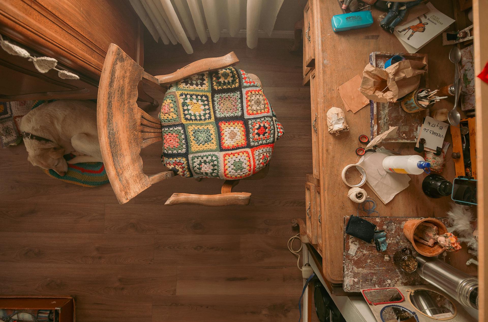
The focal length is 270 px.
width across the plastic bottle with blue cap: 51 mm
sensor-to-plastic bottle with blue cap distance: 794 mm
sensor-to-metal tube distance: 795 mm
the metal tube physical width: 72 mm
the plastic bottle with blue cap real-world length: 138 mm
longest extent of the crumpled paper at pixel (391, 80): 205 mm
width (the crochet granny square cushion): 443 mm
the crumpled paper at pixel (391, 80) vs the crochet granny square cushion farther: the crochet granny square cushion
